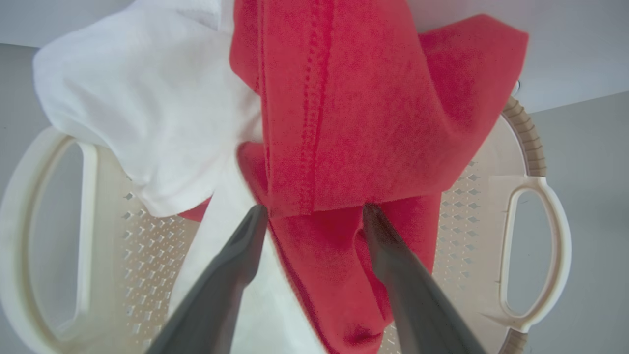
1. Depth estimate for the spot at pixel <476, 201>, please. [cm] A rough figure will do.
The spot at pixel <476, 201> appears at a camera distance of 18 centimetres.
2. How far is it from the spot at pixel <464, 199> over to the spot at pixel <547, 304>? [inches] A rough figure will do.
The spot at pixel <464, 199> and the spot at pixel <547, 304> sit about 3 inches from each other.
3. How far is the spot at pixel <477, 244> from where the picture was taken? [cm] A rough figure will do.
In this image, the depth of the spot at pixel <477, 244> is roughly 17 centimetres.
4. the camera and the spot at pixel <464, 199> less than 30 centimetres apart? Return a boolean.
True
